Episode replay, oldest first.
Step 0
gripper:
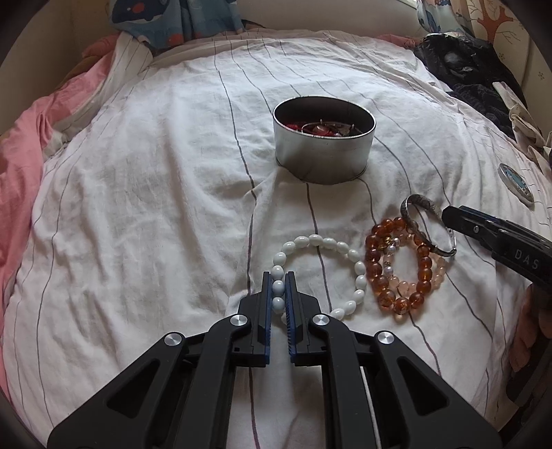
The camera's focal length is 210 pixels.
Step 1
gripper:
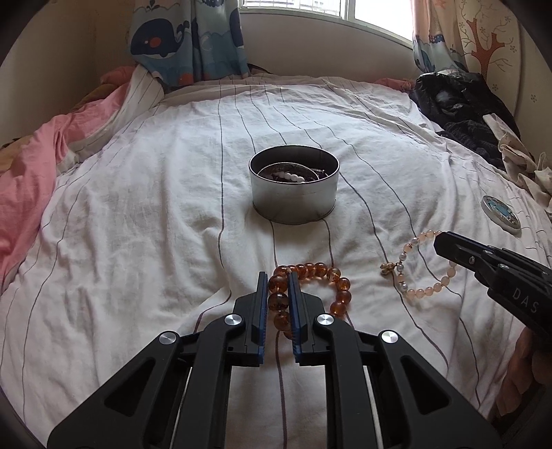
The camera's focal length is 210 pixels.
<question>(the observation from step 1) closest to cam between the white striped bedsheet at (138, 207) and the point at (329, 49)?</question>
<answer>the white striped bedsheet at (138, 207)</answer>
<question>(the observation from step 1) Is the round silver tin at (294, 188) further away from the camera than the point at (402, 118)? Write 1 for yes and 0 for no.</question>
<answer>0</answer>
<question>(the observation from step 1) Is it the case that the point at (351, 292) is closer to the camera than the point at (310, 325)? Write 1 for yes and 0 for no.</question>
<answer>0</answer>
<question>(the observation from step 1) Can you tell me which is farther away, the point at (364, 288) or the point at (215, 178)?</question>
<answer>the point at (215, 178)</answer>
